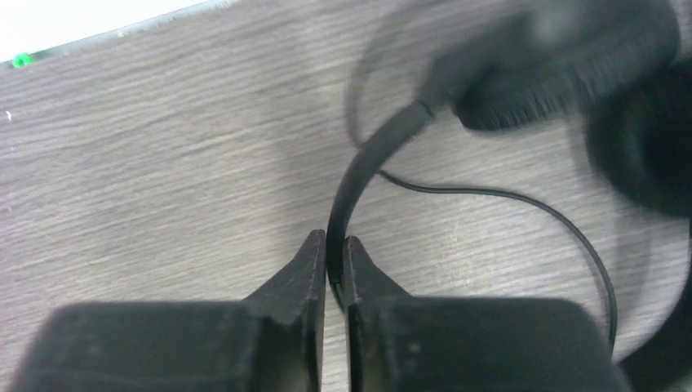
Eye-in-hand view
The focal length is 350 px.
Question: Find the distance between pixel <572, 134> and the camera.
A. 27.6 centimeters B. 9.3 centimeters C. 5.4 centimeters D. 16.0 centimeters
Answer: D.

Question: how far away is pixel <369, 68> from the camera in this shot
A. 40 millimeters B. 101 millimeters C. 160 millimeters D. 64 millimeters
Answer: C.

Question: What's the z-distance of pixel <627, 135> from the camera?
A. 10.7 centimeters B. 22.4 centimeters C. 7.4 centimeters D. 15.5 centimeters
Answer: D.

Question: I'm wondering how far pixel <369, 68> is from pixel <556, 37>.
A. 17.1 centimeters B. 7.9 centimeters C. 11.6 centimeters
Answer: B.

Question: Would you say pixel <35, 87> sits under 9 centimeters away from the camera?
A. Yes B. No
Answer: B.

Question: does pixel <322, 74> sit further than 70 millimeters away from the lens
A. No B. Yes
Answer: B.

